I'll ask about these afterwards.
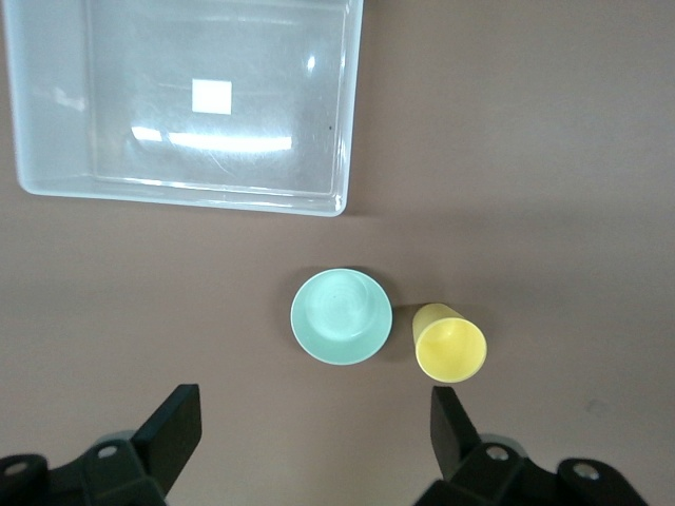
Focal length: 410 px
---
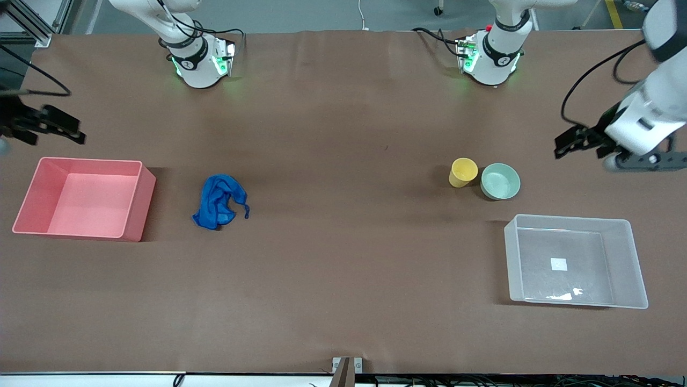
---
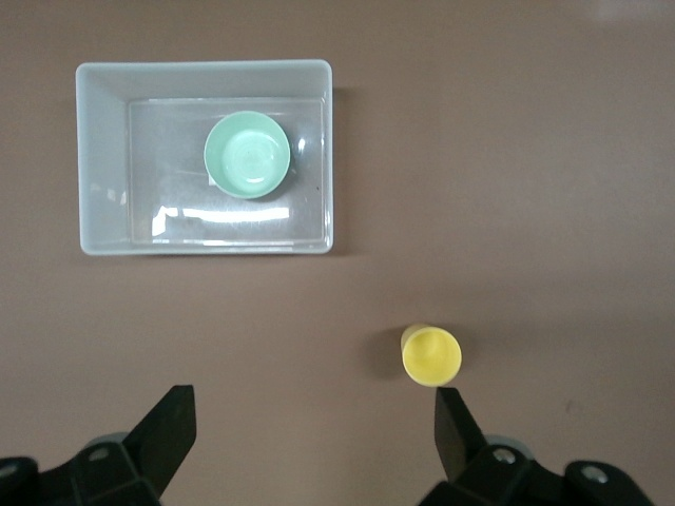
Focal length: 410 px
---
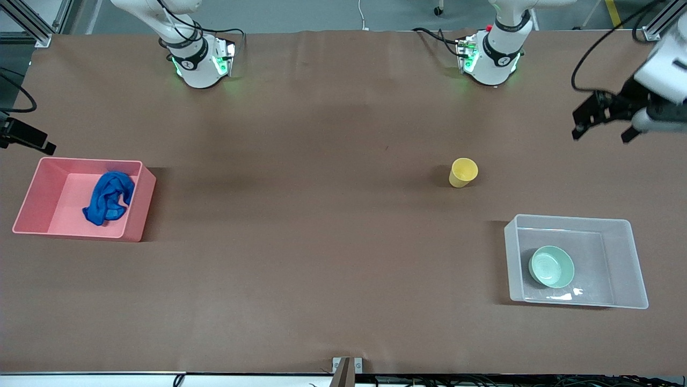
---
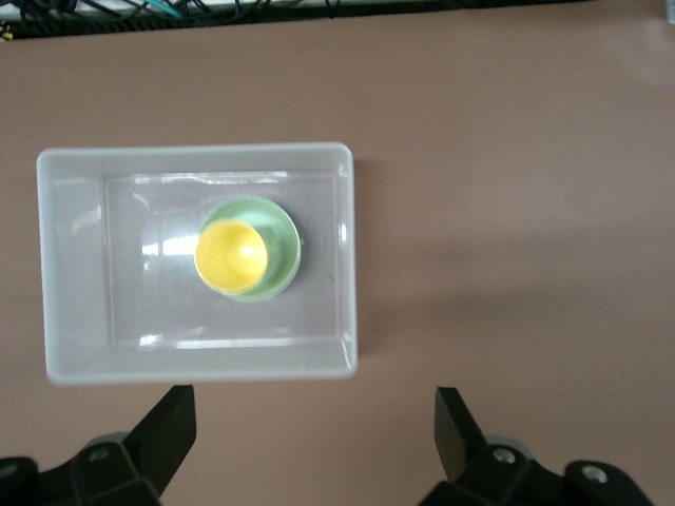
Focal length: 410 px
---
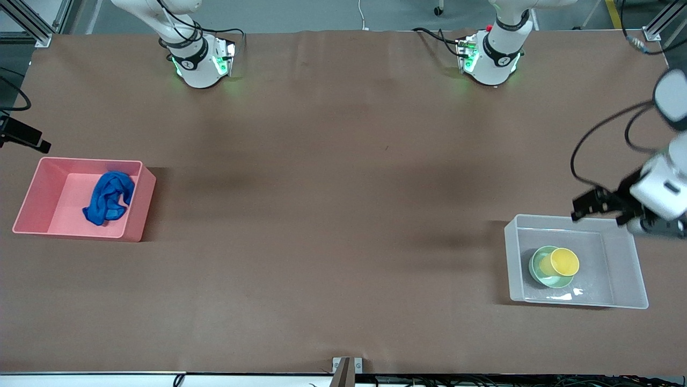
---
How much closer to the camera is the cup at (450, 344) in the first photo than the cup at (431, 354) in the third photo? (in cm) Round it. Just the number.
8

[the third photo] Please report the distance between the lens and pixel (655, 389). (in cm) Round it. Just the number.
62

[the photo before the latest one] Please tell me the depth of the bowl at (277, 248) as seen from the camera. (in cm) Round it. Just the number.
45

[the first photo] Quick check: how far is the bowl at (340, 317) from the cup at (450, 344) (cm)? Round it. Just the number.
14

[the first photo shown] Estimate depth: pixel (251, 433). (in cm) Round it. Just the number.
56

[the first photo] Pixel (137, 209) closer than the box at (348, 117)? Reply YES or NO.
NO

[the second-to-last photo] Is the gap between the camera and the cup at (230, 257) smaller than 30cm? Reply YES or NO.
NO

